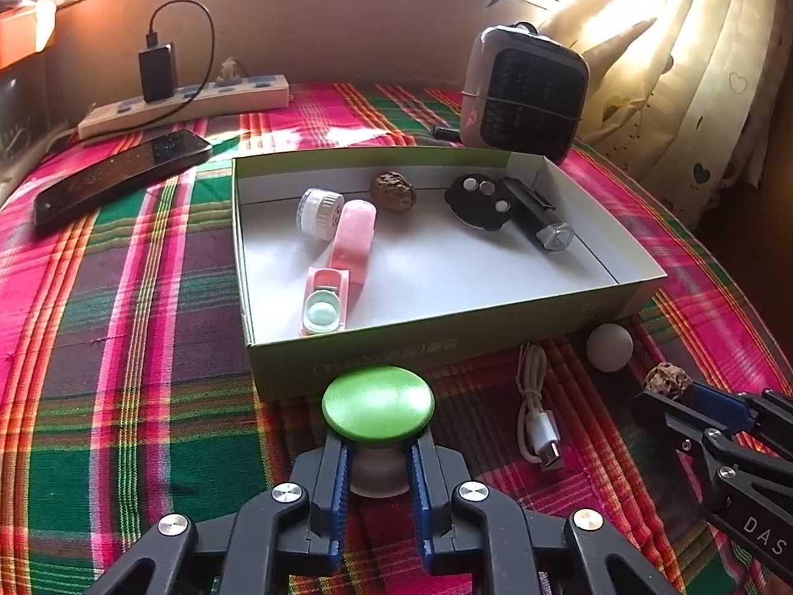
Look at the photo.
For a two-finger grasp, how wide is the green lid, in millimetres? Around 33 mm, I'd say.
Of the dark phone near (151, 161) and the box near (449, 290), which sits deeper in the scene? The dark phone lies farther out.
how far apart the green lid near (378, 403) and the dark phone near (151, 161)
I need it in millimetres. About 270 mm, straight-line.
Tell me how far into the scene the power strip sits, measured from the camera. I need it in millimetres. I'd estimate 343 mm.
